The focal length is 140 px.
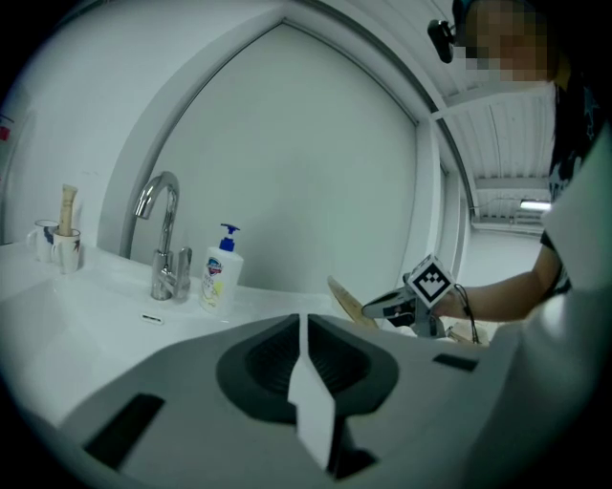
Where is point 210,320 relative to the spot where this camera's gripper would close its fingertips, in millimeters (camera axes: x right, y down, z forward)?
(-207, 107, 141)

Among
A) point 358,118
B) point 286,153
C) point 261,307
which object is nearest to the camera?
point 261,307

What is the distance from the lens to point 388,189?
859 mm

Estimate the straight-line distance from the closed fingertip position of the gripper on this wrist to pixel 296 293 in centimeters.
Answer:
37.5

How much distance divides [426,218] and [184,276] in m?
1.43

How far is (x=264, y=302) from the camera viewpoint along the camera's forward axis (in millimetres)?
392

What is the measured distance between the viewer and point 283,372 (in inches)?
3.11

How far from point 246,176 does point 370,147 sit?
76.2 cm

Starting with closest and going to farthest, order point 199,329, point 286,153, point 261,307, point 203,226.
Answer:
1. point 199,329
2. point 261,307
3. point 203,226
4. point 286,153

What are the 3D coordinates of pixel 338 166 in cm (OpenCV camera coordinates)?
(16.6, -38.8, 65.6)

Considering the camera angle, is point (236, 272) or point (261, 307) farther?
point (261, 307)

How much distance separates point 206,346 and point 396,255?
117.0 centimetres

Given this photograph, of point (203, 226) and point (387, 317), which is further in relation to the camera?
point (203, 226)

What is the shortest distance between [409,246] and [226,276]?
4.122 feet

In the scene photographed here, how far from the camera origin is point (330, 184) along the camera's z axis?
0.64 m

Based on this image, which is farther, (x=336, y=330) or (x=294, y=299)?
(x=294, y=299)

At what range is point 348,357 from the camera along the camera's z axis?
6.2cm

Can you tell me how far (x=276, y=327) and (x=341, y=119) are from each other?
0.95 m

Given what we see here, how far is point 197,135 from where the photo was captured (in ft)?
1.22

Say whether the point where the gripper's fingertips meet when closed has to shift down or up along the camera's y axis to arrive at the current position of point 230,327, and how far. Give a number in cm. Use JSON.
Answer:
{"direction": "down", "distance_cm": 12.4}

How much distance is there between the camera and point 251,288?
0.39m

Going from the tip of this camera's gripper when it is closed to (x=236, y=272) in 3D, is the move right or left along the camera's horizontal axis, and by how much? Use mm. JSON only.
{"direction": "left", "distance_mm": 155}

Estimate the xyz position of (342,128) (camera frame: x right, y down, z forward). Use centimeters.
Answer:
(20.2, -63.1, 64.5)

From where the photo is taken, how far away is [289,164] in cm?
54.5

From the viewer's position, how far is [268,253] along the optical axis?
0.55 meters

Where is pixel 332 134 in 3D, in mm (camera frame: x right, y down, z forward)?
(136, -561, 620)

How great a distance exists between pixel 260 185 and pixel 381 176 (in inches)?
29.56
